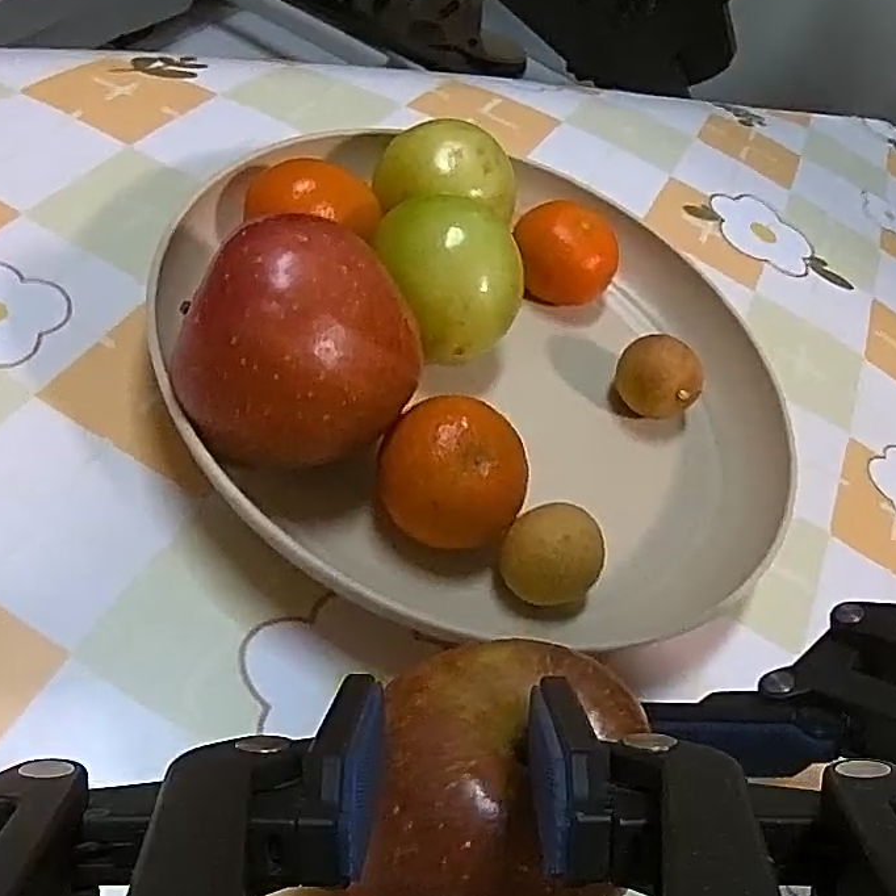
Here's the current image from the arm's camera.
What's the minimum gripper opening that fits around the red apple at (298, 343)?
57 mm
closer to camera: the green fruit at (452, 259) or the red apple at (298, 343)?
the red apple
